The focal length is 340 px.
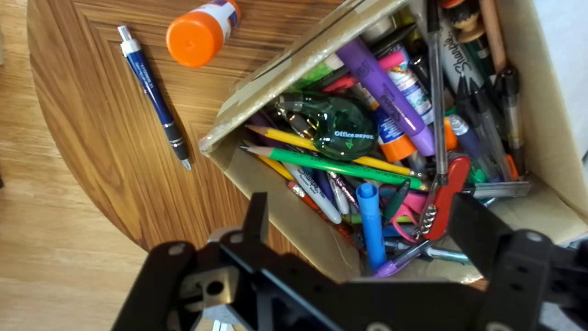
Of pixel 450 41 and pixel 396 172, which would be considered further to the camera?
pixel 396 172

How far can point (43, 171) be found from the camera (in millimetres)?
1472

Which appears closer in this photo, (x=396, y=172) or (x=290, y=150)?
(x=290, y=150)

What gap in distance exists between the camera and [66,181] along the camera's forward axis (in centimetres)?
150.2

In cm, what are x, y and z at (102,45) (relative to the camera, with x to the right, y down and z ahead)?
(-16.3, -10.3, 28.5)

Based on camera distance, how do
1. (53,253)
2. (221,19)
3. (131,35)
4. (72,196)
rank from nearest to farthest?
(221,19)
(131,35)
(72,196)
(53,253)

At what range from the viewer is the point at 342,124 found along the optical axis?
24.8 centimetres

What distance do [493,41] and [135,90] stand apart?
0.287 meters

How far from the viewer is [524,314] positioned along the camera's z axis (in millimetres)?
73

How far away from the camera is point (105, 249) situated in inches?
67.99

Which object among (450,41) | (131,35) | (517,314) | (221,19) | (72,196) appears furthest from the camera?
(72,196)

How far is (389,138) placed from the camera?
269 millimetres

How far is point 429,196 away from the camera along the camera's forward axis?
29.4cm

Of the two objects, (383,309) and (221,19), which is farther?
(221,19)

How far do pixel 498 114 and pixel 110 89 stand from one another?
326mm

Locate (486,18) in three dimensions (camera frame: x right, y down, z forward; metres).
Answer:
(0.119, -0.093, 0.210)

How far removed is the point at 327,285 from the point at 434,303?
0.028 m

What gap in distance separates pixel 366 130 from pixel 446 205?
102 mm

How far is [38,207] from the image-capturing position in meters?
1.576

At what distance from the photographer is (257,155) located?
0.272 m

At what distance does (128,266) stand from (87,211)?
38.8 centimetres

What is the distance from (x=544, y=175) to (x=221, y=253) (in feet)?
0.955

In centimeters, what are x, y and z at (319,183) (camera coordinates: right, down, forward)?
(2.1, 1.5, 30.5)
